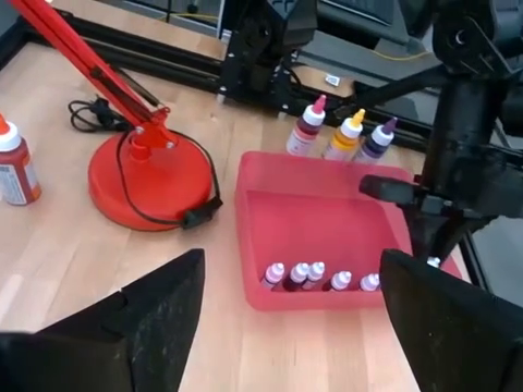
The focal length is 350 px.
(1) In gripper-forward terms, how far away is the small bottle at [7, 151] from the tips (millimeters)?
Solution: 222 mm
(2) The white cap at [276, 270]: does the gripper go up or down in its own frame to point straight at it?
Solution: Down
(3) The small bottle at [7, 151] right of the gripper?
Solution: Nope
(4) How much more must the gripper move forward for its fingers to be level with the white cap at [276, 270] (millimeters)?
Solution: 232 mm
